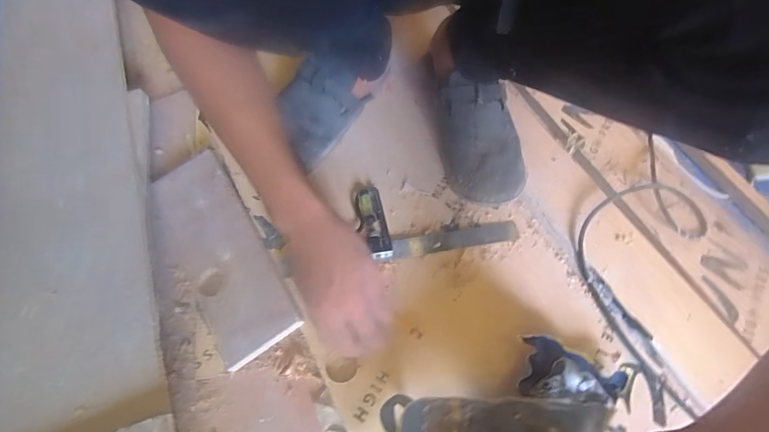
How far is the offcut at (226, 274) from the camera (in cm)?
49.7
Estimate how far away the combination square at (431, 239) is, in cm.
54.0
